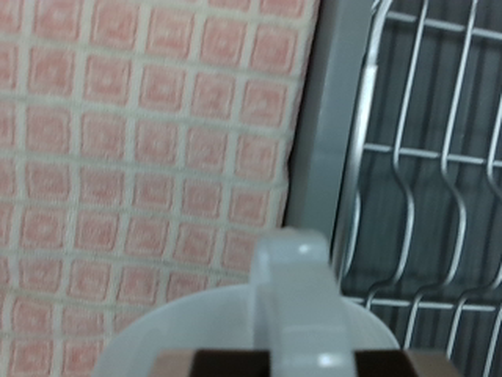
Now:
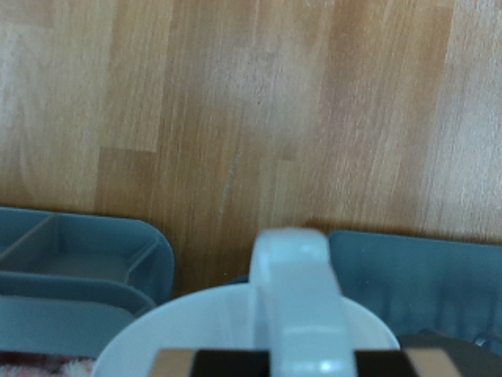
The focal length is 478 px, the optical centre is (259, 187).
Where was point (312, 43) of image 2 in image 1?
out of view
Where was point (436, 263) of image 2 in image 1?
out of view
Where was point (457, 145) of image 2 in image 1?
out of view
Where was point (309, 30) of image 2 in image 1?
out of view
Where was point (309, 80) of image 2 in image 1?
out of view
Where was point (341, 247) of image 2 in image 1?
out of view
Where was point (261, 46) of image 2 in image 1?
out of view
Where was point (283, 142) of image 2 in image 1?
out of view
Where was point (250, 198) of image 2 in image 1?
out of view
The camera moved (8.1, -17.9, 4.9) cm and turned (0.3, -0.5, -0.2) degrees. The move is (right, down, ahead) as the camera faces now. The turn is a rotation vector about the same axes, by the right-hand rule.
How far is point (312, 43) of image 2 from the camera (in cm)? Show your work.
Match in image 1: out of view, so can't triangulate
Depth ≈ 25.1 cm
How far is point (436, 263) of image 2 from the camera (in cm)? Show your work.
Match in image 1: out of view, so can't triangulate
Depth ≈ 25.7 cm
